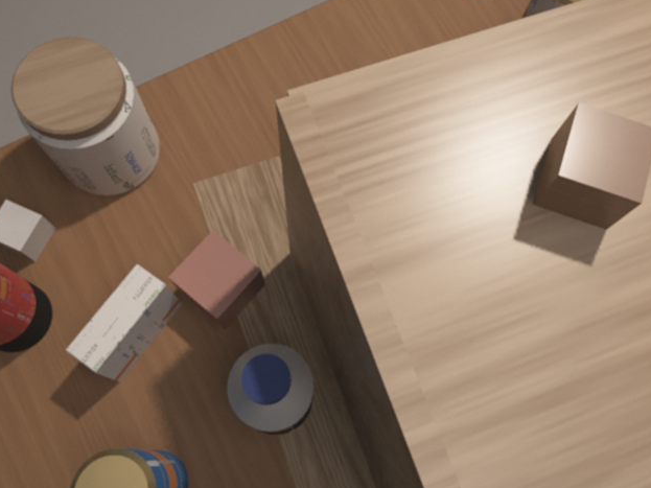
The distance between the lens and the spot at (92,473) is 17.4 inches.
The actual distance between the cube at (20,230) and the box at (124,325) is close to 5.5 inches.
The scene depth at the cube at (20,230) is 23.3 inches.
Seen from the camera, the spot at (445,192) lies at a depth of 13.6 inches.
